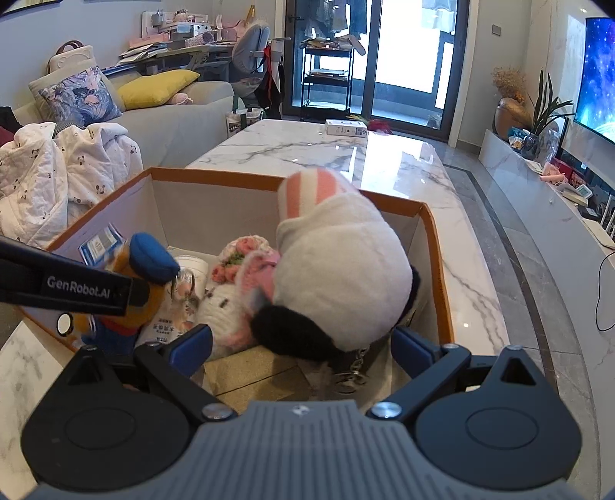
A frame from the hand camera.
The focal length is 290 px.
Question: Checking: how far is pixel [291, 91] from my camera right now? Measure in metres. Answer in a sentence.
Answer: Pixel [291, 91] sits 2.483m from the camera.

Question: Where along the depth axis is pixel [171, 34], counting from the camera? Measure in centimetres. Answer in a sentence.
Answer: In this image, the depth of pixel [171, 34] is roughly 146.9cm.

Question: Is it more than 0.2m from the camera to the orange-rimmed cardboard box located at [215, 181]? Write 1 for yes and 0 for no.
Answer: 1

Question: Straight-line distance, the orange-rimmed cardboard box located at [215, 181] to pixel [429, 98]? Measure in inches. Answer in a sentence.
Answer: The distance of the orange-rimmed cardboard box located at [215, 181] from pixel [429, 98] is about 116.3in.

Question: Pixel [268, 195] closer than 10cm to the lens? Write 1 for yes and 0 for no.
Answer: 0

